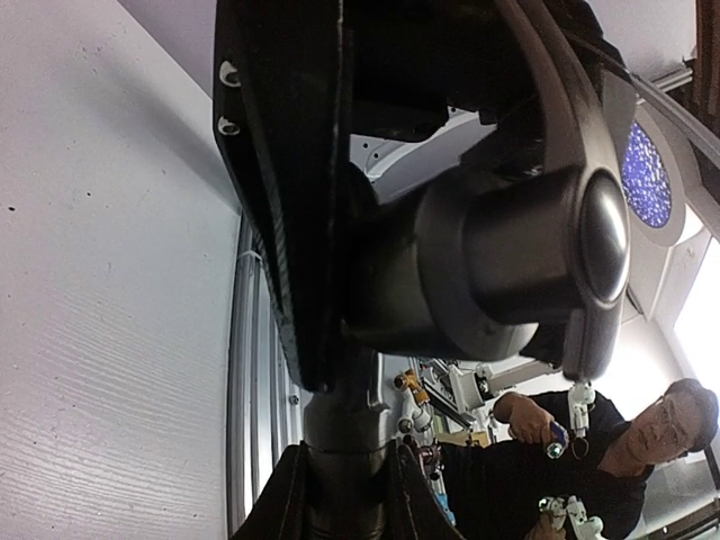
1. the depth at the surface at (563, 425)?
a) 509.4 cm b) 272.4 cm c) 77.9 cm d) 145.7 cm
c
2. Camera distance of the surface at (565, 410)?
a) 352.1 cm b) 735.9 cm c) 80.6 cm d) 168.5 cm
c
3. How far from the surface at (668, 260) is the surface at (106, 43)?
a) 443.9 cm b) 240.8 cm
a
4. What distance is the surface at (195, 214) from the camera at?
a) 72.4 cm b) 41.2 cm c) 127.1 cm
b
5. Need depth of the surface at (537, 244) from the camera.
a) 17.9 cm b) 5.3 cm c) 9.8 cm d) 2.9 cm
b
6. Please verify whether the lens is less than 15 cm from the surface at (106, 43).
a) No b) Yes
a
